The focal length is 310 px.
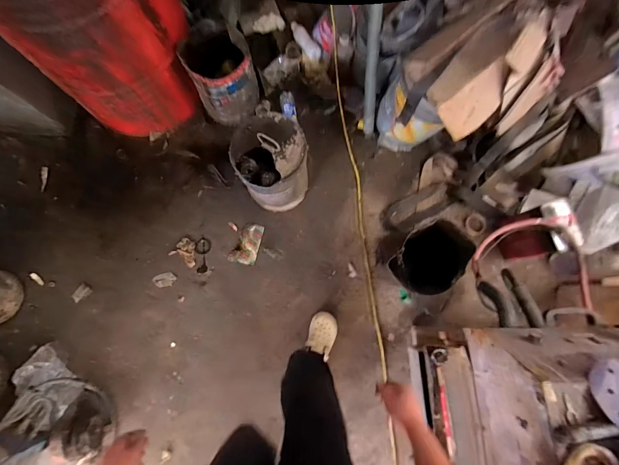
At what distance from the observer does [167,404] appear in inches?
46.38

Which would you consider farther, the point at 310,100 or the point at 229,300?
the point at 310,100

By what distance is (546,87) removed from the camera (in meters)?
1.040

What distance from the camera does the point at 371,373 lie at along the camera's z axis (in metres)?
1.239

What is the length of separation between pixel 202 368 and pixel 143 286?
0.402 metres

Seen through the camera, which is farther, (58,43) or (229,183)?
(229,183)

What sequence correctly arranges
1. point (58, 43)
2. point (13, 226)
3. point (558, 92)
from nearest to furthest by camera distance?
1. point (58, 43)
2. point (558, 92)
3. point (13, 226)

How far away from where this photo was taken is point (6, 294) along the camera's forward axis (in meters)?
1.142

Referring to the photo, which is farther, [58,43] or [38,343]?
[38,343]

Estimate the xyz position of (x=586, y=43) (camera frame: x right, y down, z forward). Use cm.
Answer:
(94.1, -64.3, 106.9)

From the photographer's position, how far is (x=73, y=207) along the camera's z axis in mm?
1296

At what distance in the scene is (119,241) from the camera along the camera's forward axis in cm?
129.3

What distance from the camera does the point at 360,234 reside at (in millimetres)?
1318

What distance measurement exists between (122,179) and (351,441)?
139.4cm

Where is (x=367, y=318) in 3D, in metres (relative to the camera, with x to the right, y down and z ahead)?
(0.234, 0.346, 1.274)

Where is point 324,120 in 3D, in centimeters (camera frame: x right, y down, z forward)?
(6.8, -50.7, 143.0)

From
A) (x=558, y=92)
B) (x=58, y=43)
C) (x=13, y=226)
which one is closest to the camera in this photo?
(x=58, y=43)

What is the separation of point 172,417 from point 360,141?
134.0 cm

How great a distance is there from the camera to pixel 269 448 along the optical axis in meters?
0.722

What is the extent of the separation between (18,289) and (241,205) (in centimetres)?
90.3

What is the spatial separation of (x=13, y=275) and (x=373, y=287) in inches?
55.80

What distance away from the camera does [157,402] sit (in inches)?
46.11

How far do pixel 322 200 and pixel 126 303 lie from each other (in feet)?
2.937
